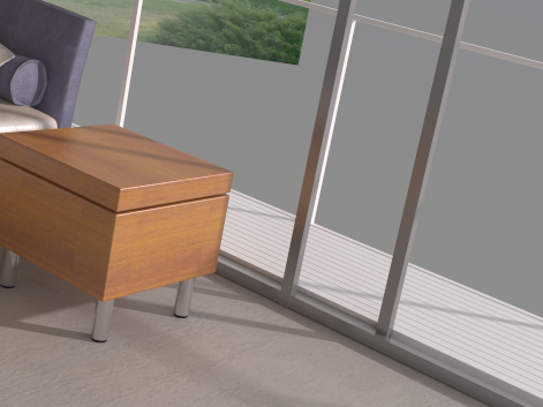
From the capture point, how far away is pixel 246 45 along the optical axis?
24.8m

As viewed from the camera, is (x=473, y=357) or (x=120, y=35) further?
(x=120, y=35)

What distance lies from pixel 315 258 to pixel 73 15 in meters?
1.44

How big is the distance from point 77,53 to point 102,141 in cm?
46

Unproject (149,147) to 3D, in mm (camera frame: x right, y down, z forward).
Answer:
(-449, -208, 3742)

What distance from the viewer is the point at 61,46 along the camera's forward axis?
3.99 meters

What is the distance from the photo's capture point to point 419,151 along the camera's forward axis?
3616 mm

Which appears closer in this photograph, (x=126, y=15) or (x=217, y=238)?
(x=217, y=238)

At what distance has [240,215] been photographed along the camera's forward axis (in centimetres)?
479

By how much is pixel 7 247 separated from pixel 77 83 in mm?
777

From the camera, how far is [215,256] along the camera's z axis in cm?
371

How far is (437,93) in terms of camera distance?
3.54 metres

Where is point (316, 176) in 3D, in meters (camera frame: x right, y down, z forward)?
(0.17, -0.10, 3.87)

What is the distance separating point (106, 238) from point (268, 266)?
3.57ft

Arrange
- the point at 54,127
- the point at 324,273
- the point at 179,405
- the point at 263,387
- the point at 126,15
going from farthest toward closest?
the point at 126,15
the point at 324,273
the point at 54,127
the point at 263,387
the point at 179,405

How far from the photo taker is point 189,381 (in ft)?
10.8

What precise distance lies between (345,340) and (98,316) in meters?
0.96

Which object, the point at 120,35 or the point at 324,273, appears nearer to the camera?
the point at 324,273

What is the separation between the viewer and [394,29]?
4446 millimetres

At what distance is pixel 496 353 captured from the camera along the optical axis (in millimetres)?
3793

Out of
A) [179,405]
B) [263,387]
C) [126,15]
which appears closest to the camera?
[179,405]

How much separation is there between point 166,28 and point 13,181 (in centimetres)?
2117

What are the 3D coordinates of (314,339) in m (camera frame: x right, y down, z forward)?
(0.16, 0.50, 3.79)
